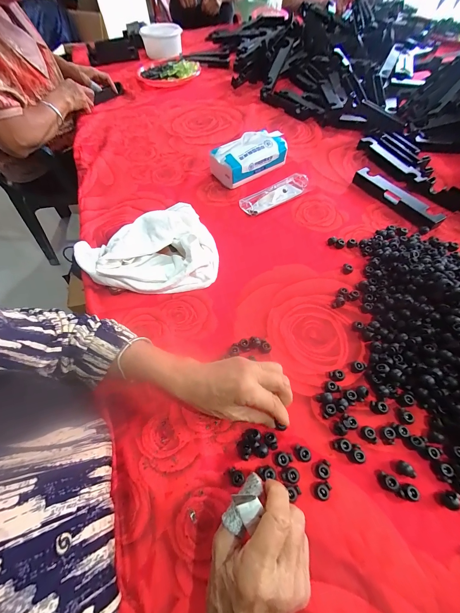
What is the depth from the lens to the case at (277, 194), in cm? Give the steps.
Edge pixels: (241, 210), (308, 178)
True size across the line of sight ≈ 15.6 cm
Size in the image = √((308 − 241)² + (210 − 178)²) = 74 px
Focal length ≈ 240 px
Distance from the camera = focal length × true size ÷ size in the image = 240 × 15.6 ÷ 74 = 50.6 cm
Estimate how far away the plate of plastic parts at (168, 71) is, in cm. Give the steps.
Edge pixels: (137, 78), (200, 68)
True size across the line of sight ≈ 24.1 cm
Size in the image = √((200 − 137)² + (78 − 68)²) = 64 px
Distance from the camera = focal length × true size ÷ size in the image = 240 × 24.1 ÷ 64 = 90.4 cm
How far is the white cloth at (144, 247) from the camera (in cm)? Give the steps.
Edge pixels: (84, 272), (211, 234)
True size across the line of sight ≈ 22.8 cm
Size in the image = √((211 − 84)² + (272 − 234)²) = 133 px
Distance from the camera = focal length × true size ÷ size in the image = 240 × 22.8 ÷ 133 = 41.1 cm
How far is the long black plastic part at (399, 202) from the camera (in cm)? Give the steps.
Edge pixels: (354, 173), (438, 225)
True size across the line of sight ≈ 20.0 cm
Size in the image = √((438 − 354)² + (225 − 173)²) = 99 px
Distance from the camera = focal length × true size ÷ size in the image = 240 × 20.0 ÷ 99 = 48.5 cm
